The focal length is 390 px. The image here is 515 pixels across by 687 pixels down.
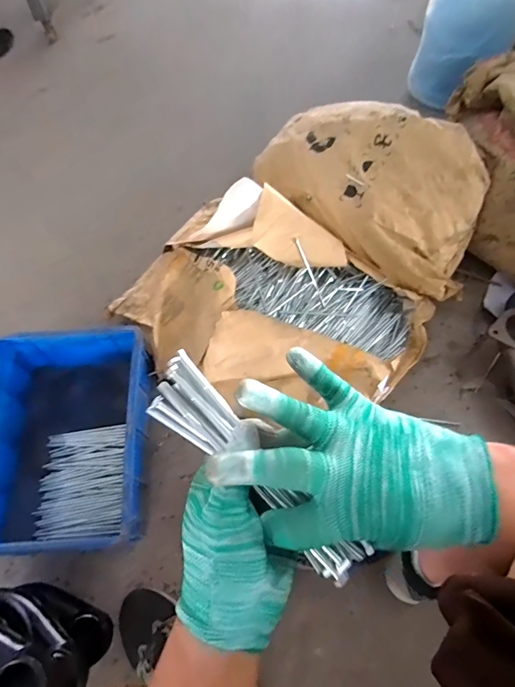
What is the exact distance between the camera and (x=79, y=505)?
0.767m

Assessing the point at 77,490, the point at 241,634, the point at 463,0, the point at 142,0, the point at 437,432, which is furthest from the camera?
the point at 142,0

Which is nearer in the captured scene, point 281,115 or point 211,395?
point 211,395

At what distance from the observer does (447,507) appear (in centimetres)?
24.7

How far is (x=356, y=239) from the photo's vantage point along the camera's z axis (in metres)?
0.901

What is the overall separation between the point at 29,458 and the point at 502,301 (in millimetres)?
1110

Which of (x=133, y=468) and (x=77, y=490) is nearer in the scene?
(x=133, y=468)

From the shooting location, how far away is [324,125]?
92.5cm

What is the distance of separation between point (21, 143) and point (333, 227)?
4.364 feet

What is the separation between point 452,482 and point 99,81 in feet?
6.444

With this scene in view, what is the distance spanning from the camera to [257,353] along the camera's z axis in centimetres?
81.6

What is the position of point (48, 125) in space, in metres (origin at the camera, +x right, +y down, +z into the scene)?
(-0.800, -0.836, 1.498)

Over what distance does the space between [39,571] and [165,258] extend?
69.2 cm

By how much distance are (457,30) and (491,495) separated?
1.341 m

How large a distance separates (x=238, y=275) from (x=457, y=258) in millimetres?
511

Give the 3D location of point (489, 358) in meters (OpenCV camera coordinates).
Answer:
(0.512, 0.033, 0.864)

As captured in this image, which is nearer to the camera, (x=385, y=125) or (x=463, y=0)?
(x=385, y=125)

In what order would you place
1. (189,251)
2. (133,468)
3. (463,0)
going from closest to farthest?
1. (133,468)
2. (189,251)
3. (463,0)

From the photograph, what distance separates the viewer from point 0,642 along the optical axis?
479mm

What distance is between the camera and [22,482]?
75.8 centimetres

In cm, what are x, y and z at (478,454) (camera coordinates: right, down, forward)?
(15.1, 7.6, 26.7)

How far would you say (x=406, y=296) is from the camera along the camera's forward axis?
0.901 meters

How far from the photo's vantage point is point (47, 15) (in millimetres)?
1340
